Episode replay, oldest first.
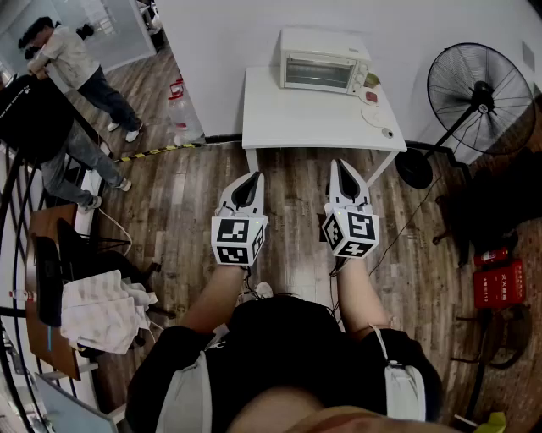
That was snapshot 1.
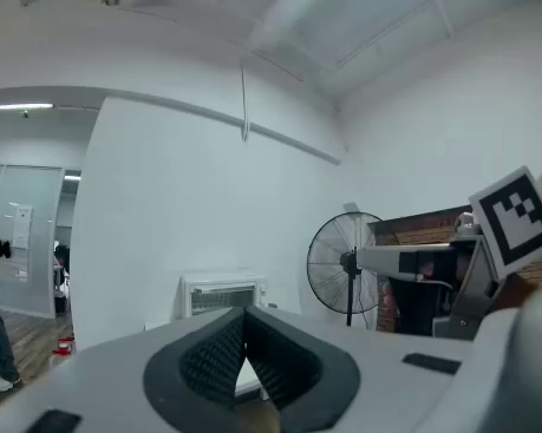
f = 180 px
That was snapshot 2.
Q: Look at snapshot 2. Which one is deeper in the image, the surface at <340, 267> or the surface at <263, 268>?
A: surface at <340, 267>
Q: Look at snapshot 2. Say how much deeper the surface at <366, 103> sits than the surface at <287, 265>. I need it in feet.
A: 1.6
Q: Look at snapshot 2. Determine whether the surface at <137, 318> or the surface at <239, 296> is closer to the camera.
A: surface at <137, 318>
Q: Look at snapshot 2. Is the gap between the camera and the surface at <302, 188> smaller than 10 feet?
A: yes
